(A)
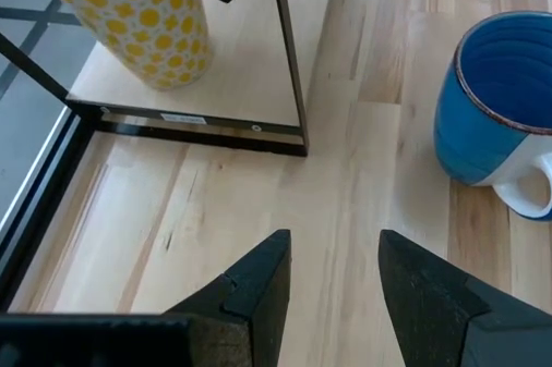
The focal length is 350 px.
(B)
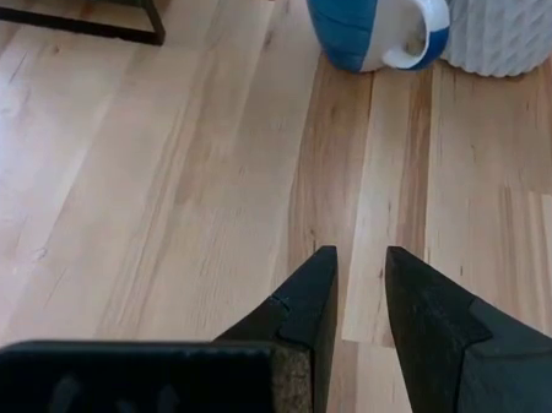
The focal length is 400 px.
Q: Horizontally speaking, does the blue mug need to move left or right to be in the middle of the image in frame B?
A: left
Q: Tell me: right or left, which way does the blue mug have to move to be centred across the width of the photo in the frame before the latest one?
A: left
